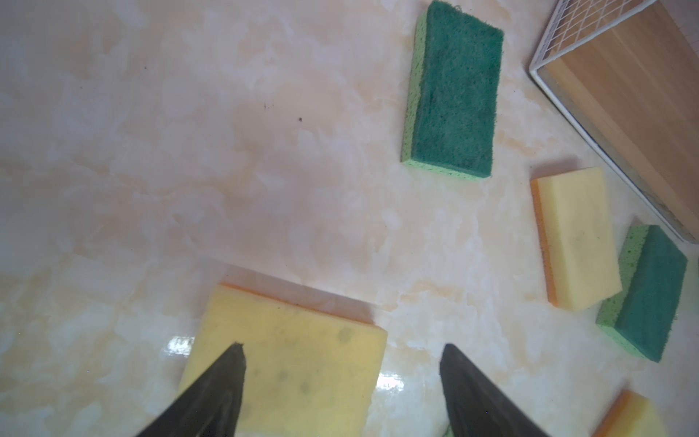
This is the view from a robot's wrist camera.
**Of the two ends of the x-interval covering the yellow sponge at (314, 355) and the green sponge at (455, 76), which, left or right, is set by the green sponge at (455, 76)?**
right

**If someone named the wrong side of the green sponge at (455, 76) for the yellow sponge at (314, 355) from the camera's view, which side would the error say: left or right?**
right

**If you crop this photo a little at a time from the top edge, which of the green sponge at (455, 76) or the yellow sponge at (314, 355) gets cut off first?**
the green sponge

